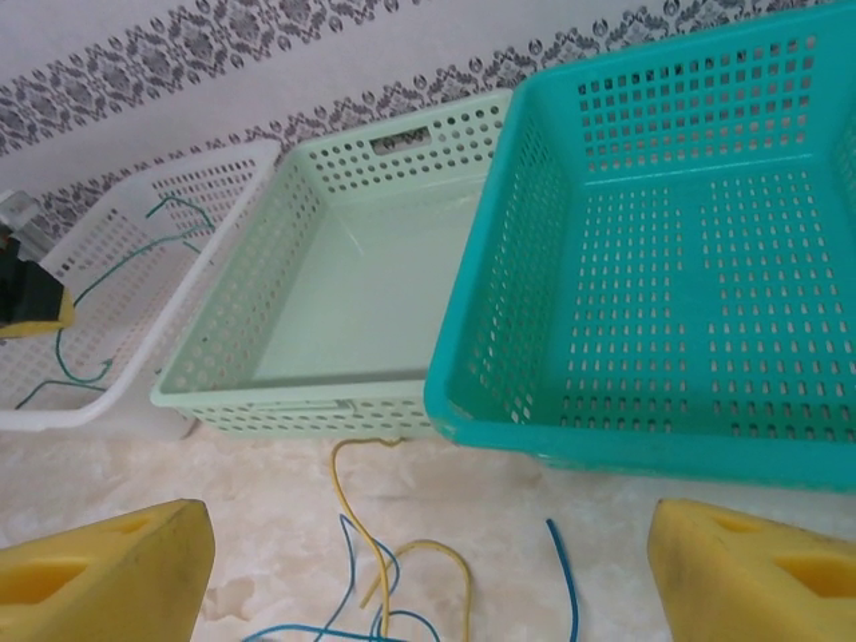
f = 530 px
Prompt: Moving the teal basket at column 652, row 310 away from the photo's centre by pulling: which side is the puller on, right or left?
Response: right

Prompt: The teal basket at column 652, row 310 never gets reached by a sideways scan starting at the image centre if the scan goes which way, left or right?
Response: left

